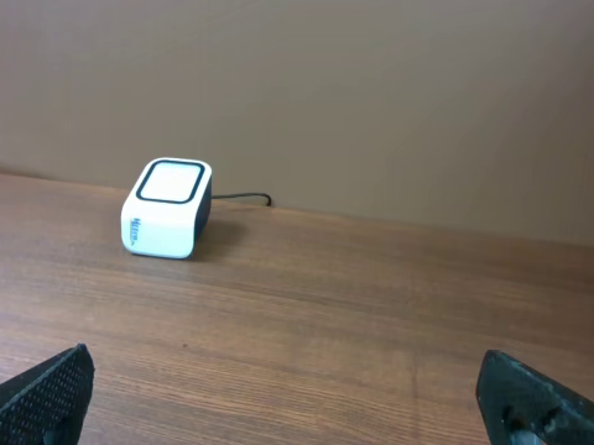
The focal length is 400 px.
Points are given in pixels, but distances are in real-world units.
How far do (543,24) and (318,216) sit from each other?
0.376 metres

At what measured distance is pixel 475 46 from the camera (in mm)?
508

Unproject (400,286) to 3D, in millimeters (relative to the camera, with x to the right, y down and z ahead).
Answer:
(119, 74, 468)

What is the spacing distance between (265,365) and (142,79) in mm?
459

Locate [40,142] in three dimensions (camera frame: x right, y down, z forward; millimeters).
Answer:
(-430, -134, 655)

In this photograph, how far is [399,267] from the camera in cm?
50.5

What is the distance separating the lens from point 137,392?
30.4 cm

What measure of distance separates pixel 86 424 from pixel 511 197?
583 millimetres

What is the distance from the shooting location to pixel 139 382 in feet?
1.025

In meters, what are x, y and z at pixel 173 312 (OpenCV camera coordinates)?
(-0.122, 0.089, 0.393)

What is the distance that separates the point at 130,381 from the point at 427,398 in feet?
0.777

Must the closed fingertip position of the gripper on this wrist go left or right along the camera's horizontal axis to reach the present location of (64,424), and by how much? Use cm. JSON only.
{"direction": "left", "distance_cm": 4.6}

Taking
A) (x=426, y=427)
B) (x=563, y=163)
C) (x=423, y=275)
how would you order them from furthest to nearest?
(x=563, y=163) > (x=423, y=275) > (x=426, y=427)

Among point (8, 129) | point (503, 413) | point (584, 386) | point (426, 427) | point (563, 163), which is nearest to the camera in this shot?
point (503, 413)

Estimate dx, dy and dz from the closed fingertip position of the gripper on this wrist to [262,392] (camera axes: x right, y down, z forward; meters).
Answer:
(-0.024, 0.099, 0.220)

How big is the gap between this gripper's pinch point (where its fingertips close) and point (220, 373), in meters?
0.258

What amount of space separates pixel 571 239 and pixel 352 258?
349mm

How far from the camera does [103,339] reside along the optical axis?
1.155ft

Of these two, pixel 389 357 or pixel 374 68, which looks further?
pixel 374 68

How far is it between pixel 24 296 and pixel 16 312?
0.028 m

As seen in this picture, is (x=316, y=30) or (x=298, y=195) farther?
(x=298, y=195)

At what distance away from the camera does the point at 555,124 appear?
535 millimetres

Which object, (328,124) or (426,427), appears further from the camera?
(328,124)

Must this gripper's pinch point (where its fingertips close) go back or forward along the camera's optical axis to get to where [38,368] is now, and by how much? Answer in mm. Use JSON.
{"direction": "back", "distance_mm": 18}

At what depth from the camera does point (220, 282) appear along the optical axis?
0.446m

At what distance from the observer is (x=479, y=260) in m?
0.538

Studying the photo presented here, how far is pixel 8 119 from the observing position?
643 millimetres
